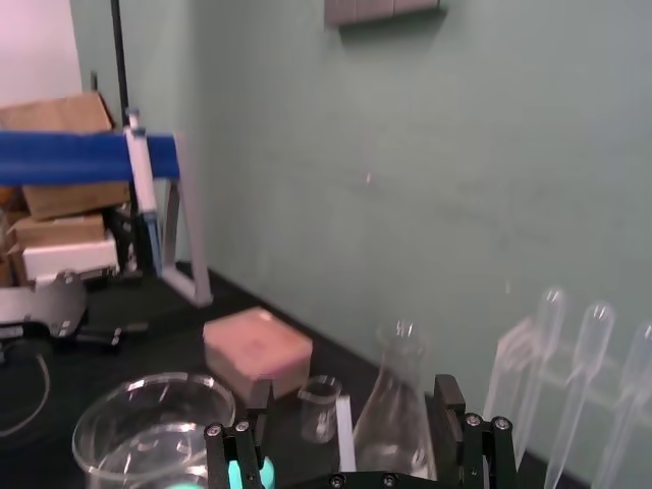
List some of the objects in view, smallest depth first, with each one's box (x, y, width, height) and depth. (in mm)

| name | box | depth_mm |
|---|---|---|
| white plastic strip | [336, 395, 21, 77] | 180 |
| glass erlenmeyer flask | [354, 321, 81, 158] | 315 |
| small glass beaker | [297, 376, 44, 67] | 406 |
| pink box | [204, 308, 108, 93] | 465 |
| blue roll | [0, 130, 179, 56] | 502 |
| cardboard box | [9, 214, 96, 35] | 1521 |
| white box | [22, 235, 96, 48] | 1525 |
| cardboard box | [0, 93, 129, 126] | 1580 |

